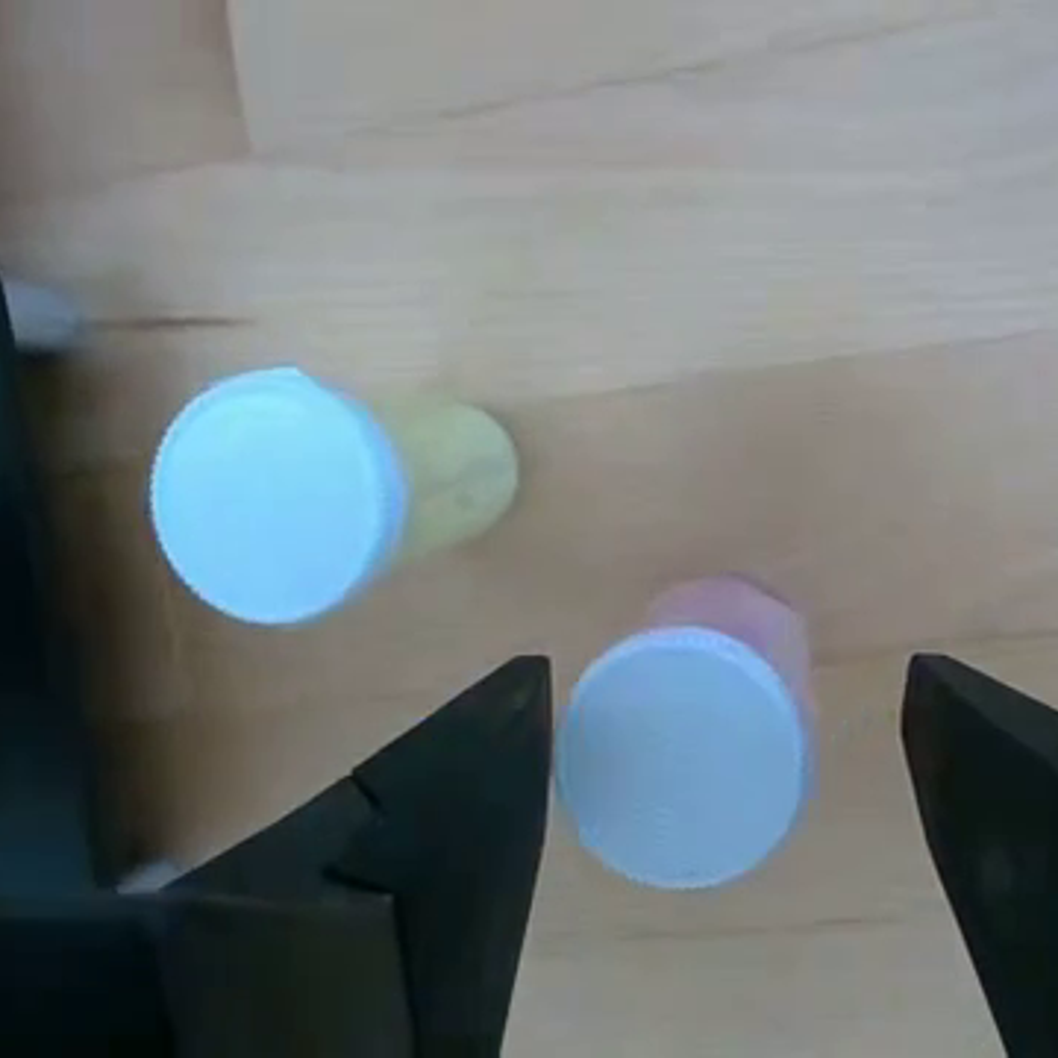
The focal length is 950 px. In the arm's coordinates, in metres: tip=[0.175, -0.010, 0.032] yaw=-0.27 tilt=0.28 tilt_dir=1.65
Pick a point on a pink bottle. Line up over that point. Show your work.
Pink bottle: pixel (686, 747)
Where the gripper would land: (722, 703)
Gap right in the image ≈ -0.004 m
Gap up in the image ≈ -0.002 m
Image right, in the arm's axes = (cos(yaw), sin(yaw)) = (cos(-0.27), sin(-0.27)) = (0.964, -0.267)
Image up, in the arm's axes = (-sin(yaw), cos(yaw)) = (0.267, 0.964)
Move = gap right × image right + gap up × image up = -0.004 × (0.964, -0.267) + (-0.002) × (0.267, 0.964) = (-0.004, -0.001) m
Goal = tip + move = (0.175, -0.010) + (-0.004, -0.001) = (0.171, -0.011) m
Length of the move = √((-0.004)² + (-0.001)²) = 0.004 m
Already lined up (within 0.02 m)? 0.004 < 0.02, so yes
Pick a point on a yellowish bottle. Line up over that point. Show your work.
Yellowish bottle: pixel (312, 492)
Where the gripper would land: (722, 703)
Gap right in the image ≈ -0.043 m
Gap up in the image ≈ 0.025 m
Image right, in the arm's axes = (cos(yaw), sin(yaw)) = (cos(-0.27), sin(-0.27)) = (0.964, -0.267)
Image up, in the arm's axes = (-sin(yaw), cos(yaw)) = (0.267, 0.964)
Move = gap right × image right + gap up × image up = -0.043 × (0.964, -0.267) + 0.025 × (0.267, 0.964) = (-0.035, 0.036) m
Goal = tip + move = (0.175, -0.010) + (-0.035, 0.036) = (0.140, 0.026) m
Length of the move = √((-0.035)² + 0.036²) = 0.050 m
Already lined up (within 0.02 m)? 0.050 ≥ 0.02, so no
